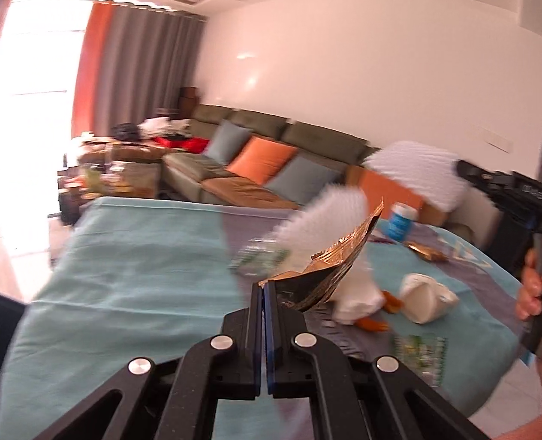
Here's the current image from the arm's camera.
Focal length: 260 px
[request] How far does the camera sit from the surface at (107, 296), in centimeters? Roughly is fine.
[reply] I'd say 20 cm.
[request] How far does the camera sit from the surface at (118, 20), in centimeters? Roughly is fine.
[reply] Roughly 200 cm from the viewpoint.
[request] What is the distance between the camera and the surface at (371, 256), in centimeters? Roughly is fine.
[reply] 42 cm or so.
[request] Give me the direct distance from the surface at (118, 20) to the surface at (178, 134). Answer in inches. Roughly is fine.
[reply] My estimate is 68 in.
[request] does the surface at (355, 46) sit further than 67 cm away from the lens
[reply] Yes
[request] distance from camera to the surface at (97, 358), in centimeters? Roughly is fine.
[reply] 14 cm or so.
